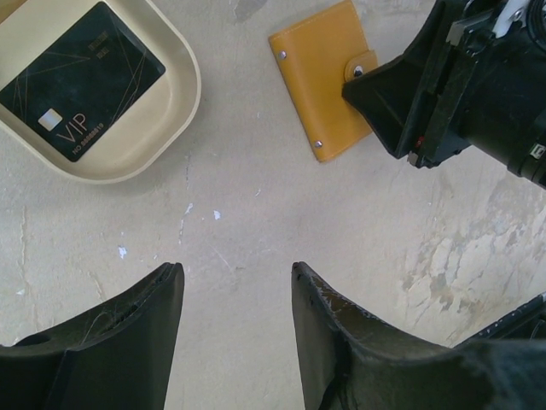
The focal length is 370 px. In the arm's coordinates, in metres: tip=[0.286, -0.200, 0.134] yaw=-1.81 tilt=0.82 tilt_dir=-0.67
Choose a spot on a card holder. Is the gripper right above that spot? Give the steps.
Card holder: pixel (321, 51)
Where the gripper would land: (171, 227)
Offset right in the image ≈ 0.109 m
Offset up in the image ≈ 0.130 m
Image right, in the arm's axes = (cos(yaw), sin(yaw)) = (cos(-1.81), sin(-1.81)) = (-0.237, -0.972)
Image up, in the arm's axes = (-sin(yaw), cos(yaw)) = (0.972, -0.237)
Move = offset right × image right + offset up × image up = 0.109 × (-0.237, -0.972) + 0.130 × (0.972, -0.237) = (0.101, -0.137) m
Goal = tip + move = (0.286, -0.200) + (0.101, -0.137) = (0.387, -0.337) m
Length of the move = √(0.101² + (-0.137)²) = 0.170 m
Lined up (within 0.02 m)? 0.170 ≥ 0.02, so no
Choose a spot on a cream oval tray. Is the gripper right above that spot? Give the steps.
Cream oval tray: pixel (155, 120)
Where the gripper would land: (171, 227)
Offset right in the image ≈ -0.011 m
Offset up in the image ≈ 0.074 m
Image right, in the arm's axes = (cos(yaw), sin(yaw)) = (cos(-1.81), sin(-1.81)) = (-0.237, -0.972)
Image up, in the arm's axes = (-sin(yaw), cos(yaw)) = (0.972, -0.237)
Move = offset right × image right + offset up × image up = -0.011 × (-0.237, -0.972) + 0.074 × (0.972, -0.237) = (0.075, -0.007) m
Goal = tip + move = (0.286, -0.200) + (0.075, -0.007) = (0.361, -0.207) m
Length of the move = √(0.075² + (-0.007)²) = 0.075 m
Lined up (within 0.02 m)? 0.075 ≥ 0.02, so no
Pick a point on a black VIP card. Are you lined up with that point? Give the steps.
Black VIP card: pixel (83, 83)
Where the gripper would land: (171, 227)
Offset right in the image ≈ -0.055 m
Offset up in the image ≈ 0.093 m
Image right, in the arm's axes = (cos(yaw), sin(yaw)) = (cos(-1.81), sin(-1.81)) = (-0.237, -0.972)
Image up, in the arm's axes = (-sin(yaw), cos(yaw)) = (0.972, -0.237)
Move = offset right × image right + offset up × image up = -0.055 × (-0.237, -0.972) + 0.093 × (0.972, -0.237) = (0.103, 0.031) m
Goal = tip + move = (0.286, -0.200) + (0.103, 0.031) = (0.389, -0.169) m
Length of the move = √(0.103² + 0.031²) = 0.108 m
Lined up (within 0.02 m)? 0.108 ≥ 0.02, so no
